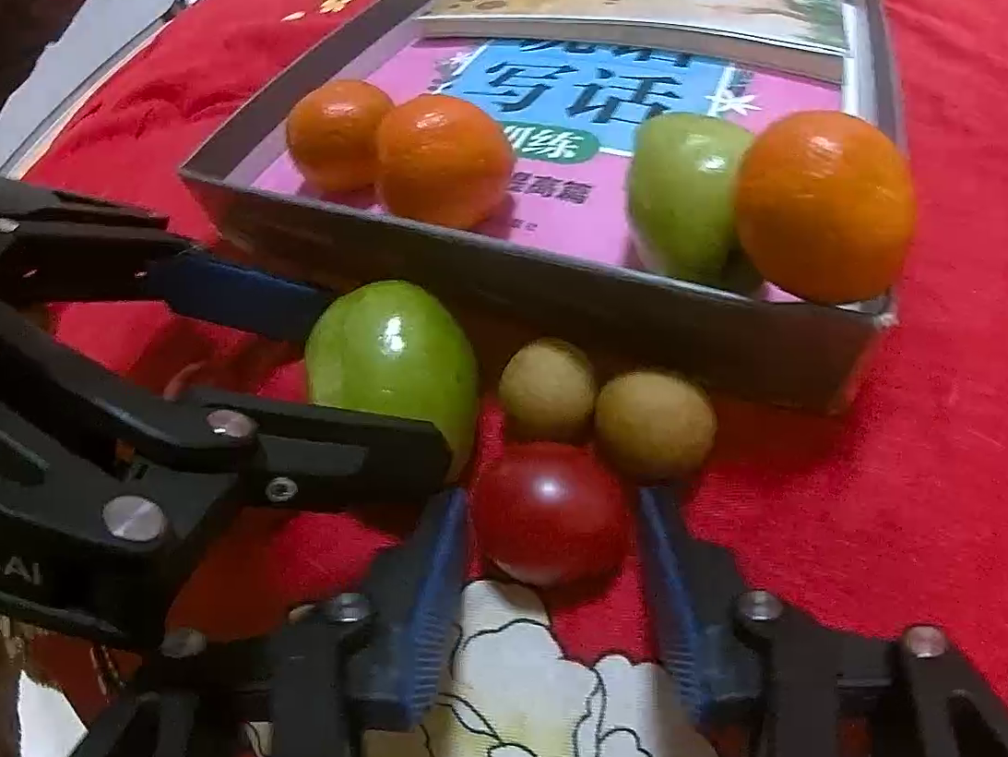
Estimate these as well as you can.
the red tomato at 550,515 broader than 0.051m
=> No.
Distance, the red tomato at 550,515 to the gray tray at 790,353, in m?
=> 0.058
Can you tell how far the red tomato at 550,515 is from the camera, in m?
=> 0.102
